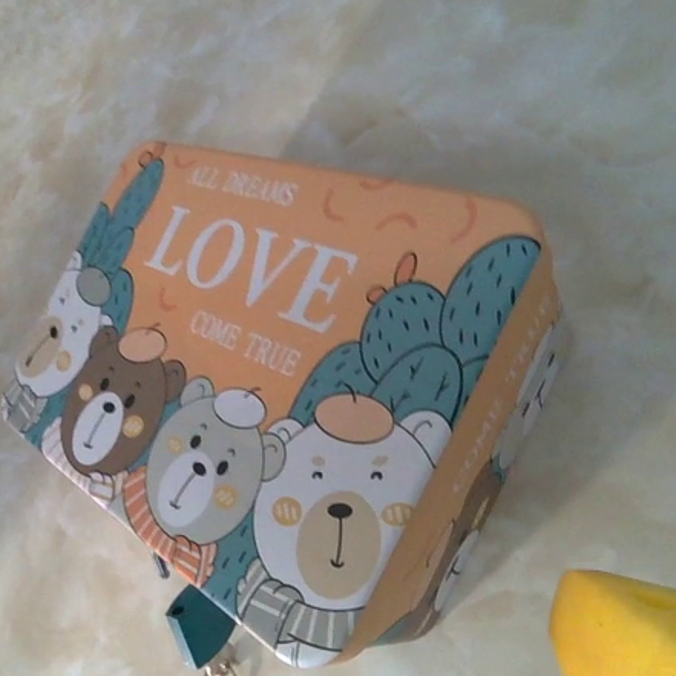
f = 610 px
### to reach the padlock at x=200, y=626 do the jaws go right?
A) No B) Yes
A)

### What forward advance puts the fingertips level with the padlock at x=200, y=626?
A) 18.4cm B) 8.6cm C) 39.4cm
B)

